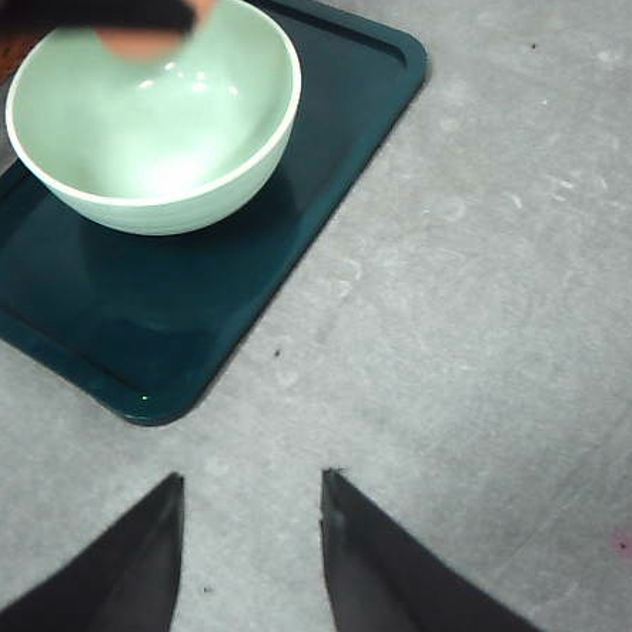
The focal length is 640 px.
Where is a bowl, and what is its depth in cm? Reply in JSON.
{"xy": [156, 117], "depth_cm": 34.3}
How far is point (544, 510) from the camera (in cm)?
26.0
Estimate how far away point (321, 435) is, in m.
0.281
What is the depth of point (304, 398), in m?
0.289
